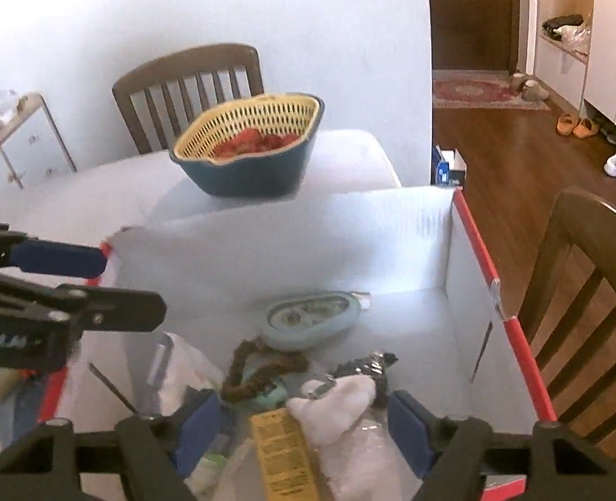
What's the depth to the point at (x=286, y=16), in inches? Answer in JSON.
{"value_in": 44.2}
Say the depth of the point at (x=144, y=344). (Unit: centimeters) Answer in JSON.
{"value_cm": 34.8}
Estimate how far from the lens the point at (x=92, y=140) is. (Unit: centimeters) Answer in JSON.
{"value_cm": 134.5}
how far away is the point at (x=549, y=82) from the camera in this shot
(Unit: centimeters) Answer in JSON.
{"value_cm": 236.3}
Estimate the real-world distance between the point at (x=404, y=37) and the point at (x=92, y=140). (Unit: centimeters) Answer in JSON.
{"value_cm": 111.6}
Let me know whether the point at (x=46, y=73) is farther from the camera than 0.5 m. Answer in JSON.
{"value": true}
